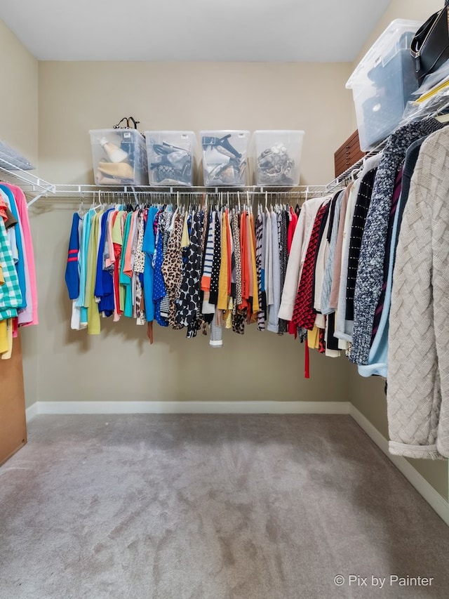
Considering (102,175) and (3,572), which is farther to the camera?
(102,175)

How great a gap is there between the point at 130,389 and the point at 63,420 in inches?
21.6

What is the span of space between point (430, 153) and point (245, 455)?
1826 mm

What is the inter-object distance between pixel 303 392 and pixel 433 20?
90.3 inches

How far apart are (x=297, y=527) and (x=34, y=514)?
1258 millimetres

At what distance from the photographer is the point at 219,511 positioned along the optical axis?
1.43m

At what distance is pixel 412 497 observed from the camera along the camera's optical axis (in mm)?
1527

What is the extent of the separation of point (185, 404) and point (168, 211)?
1.56 meters

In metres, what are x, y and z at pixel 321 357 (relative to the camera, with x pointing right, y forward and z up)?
(0.82, 2.49, -0.49)

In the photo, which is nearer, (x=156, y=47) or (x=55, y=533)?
(x=55, y=533)

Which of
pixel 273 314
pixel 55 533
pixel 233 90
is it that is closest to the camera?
pixel 55 533

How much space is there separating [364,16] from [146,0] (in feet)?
4.65

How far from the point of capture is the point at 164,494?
60.7 inches

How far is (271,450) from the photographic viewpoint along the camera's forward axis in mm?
1940

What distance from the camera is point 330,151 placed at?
2.39 meters

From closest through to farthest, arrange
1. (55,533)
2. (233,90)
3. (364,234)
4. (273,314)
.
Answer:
(364,234) < (55,533) < (273,314) < (233,90)

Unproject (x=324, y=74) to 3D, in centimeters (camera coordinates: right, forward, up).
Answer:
(80, 236, 180)

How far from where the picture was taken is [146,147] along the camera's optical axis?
1.98m

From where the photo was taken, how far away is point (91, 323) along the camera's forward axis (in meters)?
2.10

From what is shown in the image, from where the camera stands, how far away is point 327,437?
211cm

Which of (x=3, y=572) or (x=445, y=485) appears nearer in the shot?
(x=3, y=572)

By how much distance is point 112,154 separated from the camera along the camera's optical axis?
1.99 m

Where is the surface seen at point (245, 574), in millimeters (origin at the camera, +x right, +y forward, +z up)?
(82, 1132, -1060)
